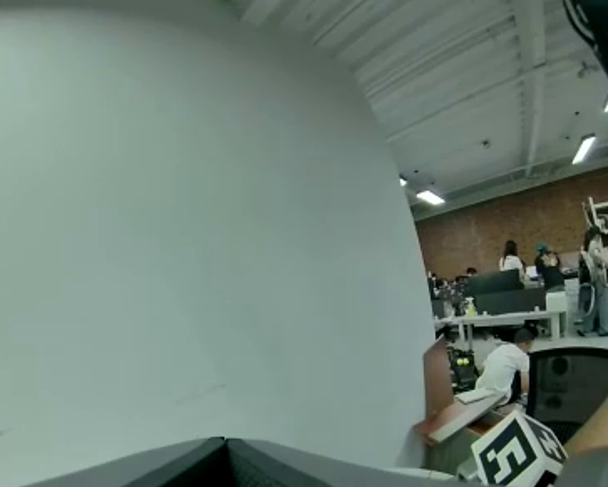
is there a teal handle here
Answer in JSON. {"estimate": false}
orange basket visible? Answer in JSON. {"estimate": false}
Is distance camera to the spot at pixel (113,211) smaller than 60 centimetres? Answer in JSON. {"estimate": true}
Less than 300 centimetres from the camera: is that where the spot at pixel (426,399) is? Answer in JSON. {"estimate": true}
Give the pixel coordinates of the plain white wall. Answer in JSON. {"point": [109, 223]}
